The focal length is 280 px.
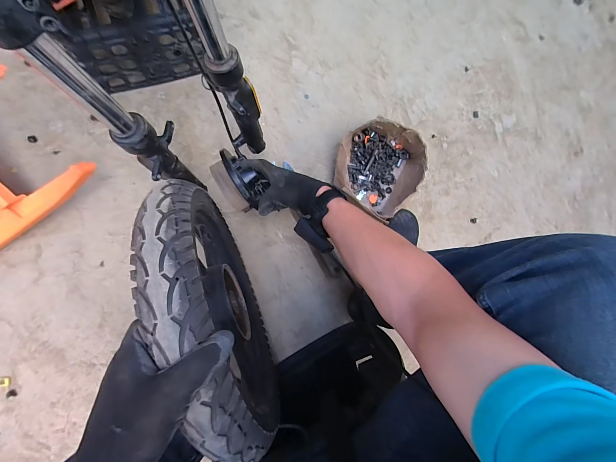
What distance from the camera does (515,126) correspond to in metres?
0.737

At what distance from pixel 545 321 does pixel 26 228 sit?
81.3 centimetres

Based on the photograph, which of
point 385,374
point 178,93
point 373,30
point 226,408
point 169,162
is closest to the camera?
point 226,408

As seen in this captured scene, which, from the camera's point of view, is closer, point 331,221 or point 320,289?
point 331,221

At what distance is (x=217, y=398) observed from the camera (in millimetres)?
252

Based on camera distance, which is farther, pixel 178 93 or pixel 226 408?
pixel 178 93

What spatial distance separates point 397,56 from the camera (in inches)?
27.65

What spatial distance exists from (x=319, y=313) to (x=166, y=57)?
25.09 inches

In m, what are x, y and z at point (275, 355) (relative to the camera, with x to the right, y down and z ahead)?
(-0.071, 0.277, 0.632)

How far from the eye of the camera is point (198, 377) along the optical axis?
0.224 metres

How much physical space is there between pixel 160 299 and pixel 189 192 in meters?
0.155

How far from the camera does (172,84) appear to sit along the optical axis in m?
0.625

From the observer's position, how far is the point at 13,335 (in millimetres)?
571

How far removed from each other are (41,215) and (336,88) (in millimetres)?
672

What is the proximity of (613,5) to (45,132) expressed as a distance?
59.31 inches

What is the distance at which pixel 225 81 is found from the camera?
36.4 centimetres

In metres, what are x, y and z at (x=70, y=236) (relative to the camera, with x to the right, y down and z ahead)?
(-0.497, 0.013, 0.597)

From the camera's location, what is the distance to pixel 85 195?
598 millimetres

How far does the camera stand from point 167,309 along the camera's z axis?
243 mm

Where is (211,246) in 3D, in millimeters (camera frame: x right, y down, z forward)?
(-168, 27, 494)

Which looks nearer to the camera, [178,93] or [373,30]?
[178,93]

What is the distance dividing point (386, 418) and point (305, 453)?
127 mm

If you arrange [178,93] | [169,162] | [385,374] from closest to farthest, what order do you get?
[169,162]
[385,374]
[178,93]
